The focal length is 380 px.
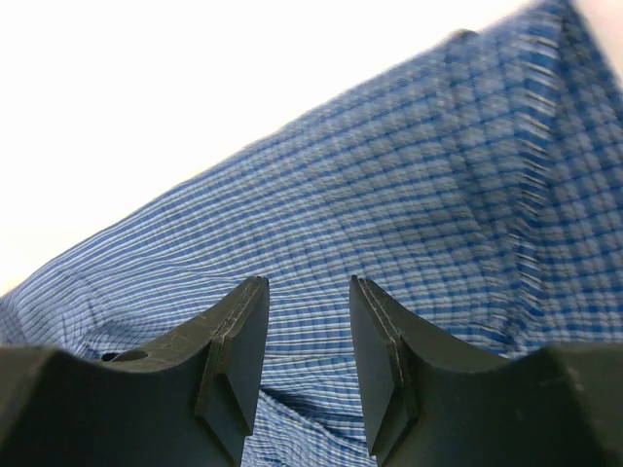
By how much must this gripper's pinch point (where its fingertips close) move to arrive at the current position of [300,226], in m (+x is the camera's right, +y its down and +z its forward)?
(-0.002, -0.022, 0.049)

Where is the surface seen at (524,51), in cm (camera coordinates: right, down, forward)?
(7.1, -6.0, 12.5)

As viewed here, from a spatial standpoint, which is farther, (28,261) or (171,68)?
(28,261)

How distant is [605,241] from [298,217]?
127 millimetres

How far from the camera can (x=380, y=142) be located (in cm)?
15.9

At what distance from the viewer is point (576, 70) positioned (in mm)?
122

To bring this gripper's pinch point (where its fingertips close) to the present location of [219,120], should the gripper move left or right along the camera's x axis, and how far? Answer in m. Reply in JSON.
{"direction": "left", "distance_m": 0.044}

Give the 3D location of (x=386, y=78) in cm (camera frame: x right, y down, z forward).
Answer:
(3.1, -6.1, 15.0)

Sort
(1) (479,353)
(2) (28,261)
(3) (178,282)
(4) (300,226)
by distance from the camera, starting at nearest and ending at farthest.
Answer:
(1) (479,353), (4) (300,226), (3) (178,282), (2) (28,261)

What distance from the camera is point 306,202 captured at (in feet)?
0.622

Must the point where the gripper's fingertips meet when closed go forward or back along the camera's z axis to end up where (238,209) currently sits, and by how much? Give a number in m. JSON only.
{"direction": "forward", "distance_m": 0.066}

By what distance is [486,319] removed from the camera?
167 millimetres

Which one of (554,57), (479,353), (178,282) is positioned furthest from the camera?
(178,282)

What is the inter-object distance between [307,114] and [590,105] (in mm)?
106

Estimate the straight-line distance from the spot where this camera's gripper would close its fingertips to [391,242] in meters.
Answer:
0.051

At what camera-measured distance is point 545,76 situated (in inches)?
4.90

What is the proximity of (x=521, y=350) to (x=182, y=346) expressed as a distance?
149 mm

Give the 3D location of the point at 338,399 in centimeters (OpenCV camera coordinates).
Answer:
(1.7, 10.1, 23.0)

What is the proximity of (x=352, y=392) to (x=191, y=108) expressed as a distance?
185 mm

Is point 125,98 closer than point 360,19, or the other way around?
point 360,19

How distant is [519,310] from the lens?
0.158 metres

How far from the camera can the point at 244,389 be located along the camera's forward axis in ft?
0.315

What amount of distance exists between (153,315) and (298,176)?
0.204m

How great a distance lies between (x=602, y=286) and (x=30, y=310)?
528 millimetres

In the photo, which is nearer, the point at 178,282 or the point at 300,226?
the point at 300,226

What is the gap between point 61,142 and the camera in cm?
28.8

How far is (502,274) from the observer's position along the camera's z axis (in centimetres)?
15.8
